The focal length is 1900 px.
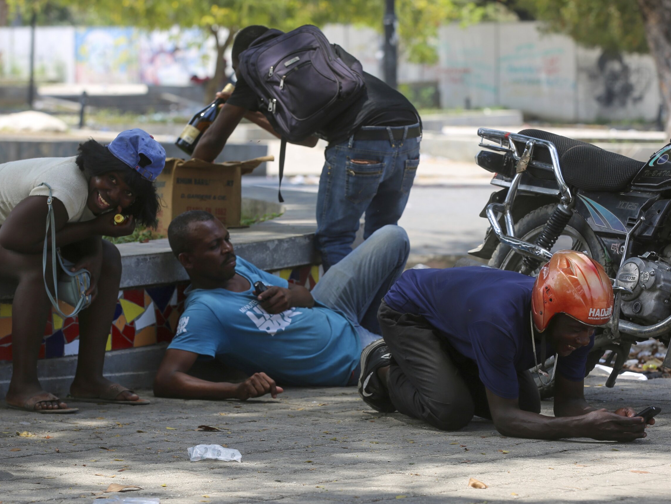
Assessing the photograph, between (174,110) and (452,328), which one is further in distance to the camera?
(174,110)

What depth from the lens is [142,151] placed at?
8.50m

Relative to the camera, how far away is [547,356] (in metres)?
7.37

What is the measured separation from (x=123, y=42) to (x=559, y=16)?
2943 centimetres

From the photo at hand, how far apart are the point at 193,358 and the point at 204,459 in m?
2.43

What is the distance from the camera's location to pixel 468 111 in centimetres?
5411

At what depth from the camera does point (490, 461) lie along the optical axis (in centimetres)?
662

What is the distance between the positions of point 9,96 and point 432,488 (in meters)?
55.8

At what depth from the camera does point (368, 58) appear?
60.7 meters

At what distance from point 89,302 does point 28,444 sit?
5.13ft

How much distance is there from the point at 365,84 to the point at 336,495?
5178 mm

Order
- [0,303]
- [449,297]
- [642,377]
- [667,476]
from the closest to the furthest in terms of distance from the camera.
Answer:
[667,476]
[449,297]
[0,303]
[642,377]

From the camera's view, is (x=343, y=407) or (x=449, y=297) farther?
(x=343, y=407)

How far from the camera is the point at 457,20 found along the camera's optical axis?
57950mm

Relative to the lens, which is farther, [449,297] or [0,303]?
[0,303]

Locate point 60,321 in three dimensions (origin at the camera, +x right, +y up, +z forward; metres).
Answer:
(-1.34, -0.34, 9.26)

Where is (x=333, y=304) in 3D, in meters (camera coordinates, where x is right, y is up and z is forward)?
(-0.01, -0.29, 10.44)

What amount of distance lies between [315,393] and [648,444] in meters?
2.92

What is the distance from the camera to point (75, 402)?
29.6 feet

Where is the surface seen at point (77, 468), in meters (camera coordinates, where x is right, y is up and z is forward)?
(-0.89, -0.74, 6.52)

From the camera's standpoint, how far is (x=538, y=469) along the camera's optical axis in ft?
20.8

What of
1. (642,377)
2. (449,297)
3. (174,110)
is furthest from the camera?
(174,110)

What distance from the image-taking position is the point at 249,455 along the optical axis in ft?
22.8
